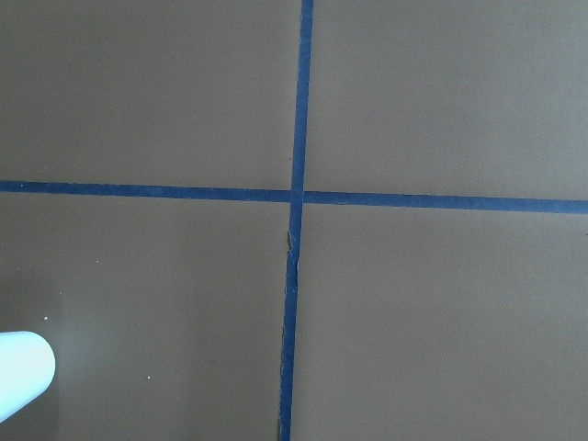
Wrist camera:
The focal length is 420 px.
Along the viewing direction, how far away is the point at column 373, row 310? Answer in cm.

33.9 cm

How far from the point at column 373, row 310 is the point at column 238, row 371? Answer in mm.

121 mm

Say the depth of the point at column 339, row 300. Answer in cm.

34.2 cm

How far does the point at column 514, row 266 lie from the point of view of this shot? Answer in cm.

33.0 cm

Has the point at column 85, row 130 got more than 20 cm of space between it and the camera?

yes

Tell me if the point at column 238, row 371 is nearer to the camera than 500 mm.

yes

